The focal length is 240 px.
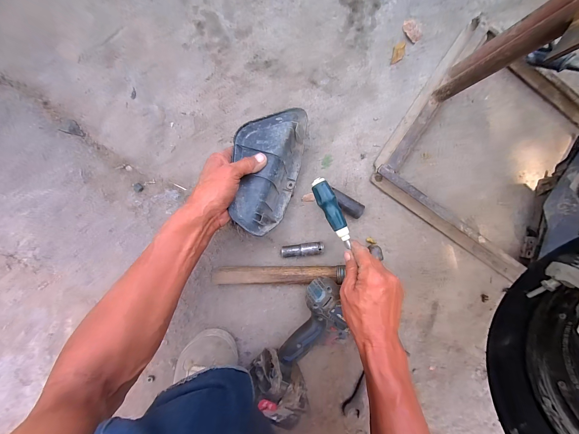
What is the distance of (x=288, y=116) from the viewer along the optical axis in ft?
1.24

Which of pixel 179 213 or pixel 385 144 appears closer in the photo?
pixel 179 213

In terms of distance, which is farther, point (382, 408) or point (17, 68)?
point (17, 68)

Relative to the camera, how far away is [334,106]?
448 millimetres

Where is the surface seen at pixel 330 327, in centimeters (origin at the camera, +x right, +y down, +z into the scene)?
(6.9, 18.8, 41.6)

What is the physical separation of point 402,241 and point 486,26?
16.04 inches

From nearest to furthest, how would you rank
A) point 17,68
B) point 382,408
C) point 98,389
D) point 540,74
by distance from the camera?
point 98,389, point 382,408, point 17,68, point 540,74

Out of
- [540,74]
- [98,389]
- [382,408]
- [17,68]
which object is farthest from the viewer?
[540,74]

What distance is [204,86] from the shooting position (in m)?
0.42

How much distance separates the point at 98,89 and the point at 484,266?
779 millimetres

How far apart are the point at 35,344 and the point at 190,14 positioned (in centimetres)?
62.0

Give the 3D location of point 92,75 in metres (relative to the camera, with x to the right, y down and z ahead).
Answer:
(-0.323, -0.233, 0.401)

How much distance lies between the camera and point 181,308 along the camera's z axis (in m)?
0.44

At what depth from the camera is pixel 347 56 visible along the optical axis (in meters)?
0.44

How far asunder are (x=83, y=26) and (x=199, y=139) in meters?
0.25

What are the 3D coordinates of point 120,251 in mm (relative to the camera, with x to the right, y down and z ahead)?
(-291, 59, 420)

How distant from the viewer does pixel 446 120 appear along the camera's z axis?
47.0cm

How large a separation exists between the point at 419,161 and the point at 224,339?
0.49 metres

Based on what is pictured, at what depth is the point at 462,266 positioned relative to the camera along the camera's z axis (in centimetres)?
49.4

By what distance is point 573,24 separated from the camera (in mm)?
235

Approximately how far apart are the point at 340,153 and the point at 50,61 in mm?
505

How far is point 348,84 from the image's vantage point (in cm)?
44.7

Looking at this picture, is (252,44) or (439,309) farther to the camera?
(439,309)
